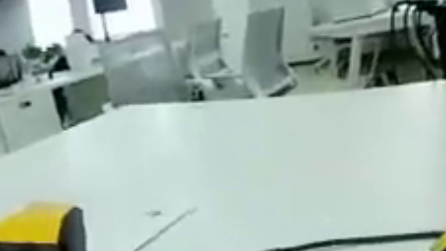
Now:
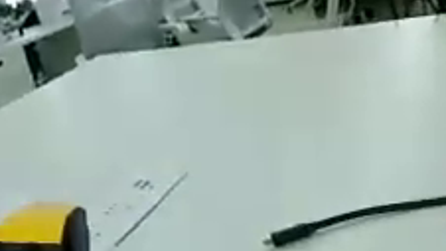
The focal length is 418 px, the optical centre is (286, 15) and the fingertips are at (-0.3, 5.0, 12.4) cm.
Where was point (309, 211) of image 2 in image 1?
[288, 240]
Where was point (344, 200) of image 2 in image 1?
[318, 233]
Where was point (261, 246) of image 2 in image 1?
out of view
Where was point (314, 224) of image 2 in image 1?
[288, 249]
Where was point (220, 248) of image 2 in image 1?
out of view
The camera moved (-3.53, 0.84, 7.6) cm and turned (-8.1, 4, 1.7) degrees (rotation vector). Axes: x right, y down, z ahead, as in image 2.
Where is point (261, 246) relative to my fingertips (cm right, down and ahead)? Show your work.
In image 1: out of view, so can't triangulate
Depth: about 25.8 cm
Right of the camera: about -1.7 cm
Down from the camera: about 15.9 cm
Offset = (right, down, depth) - fingertips = (-1.7, 15.9, 25.8) - (-0.3, 5.0, 12.4) = (-1.4, 10.9, 13.4) cm
Between the fingers? no
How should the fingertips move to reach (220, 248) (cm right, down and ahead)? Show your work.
In image 1: out of view, so can't triangulate
Depth: about 26.3 cm
Right of the camera: about -4.7 cm
Down from the camera: about 16.6 cm
Offset = (right, down, depth) - fingertips = (-4.7, 16.6, 26.3) - (-0.3, 5.0, 12.4) = (-4.4, 11.6, 13.9) cm
Between the fingers? no
